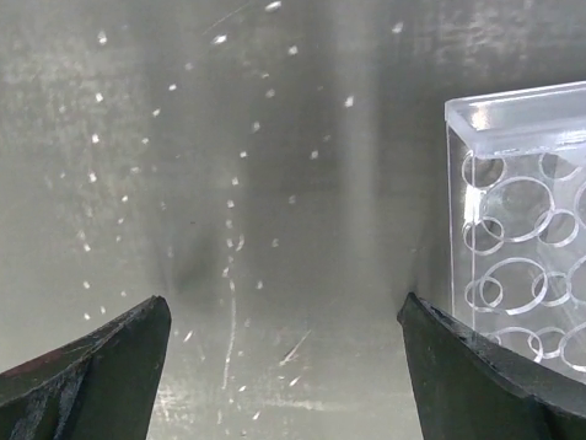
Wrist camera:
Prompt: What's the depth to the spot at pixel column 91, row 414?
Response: 3.5in

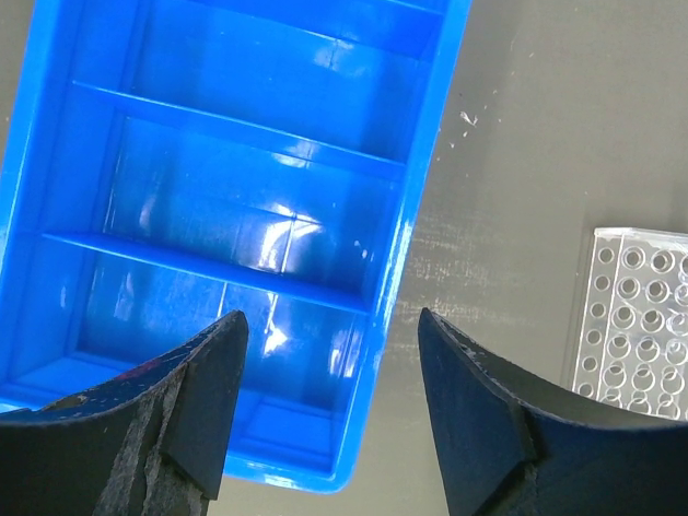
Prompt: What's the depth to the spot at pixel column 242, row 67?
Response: 11.2in

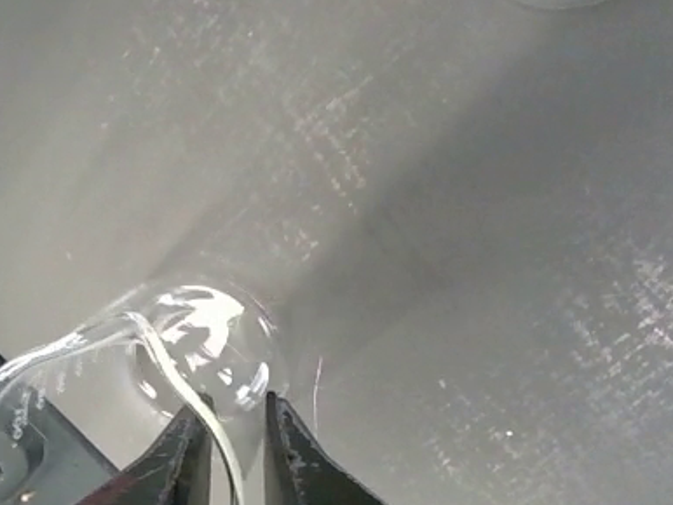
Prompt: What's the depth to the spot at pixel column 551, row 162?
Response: 6.4in

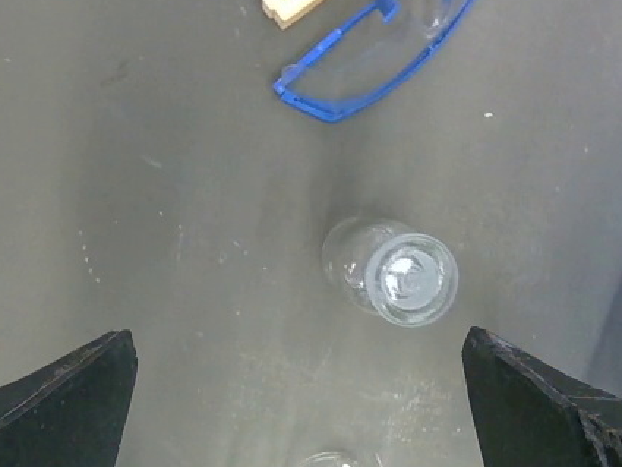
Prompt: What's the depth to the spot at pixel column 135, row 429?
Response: 12.2in

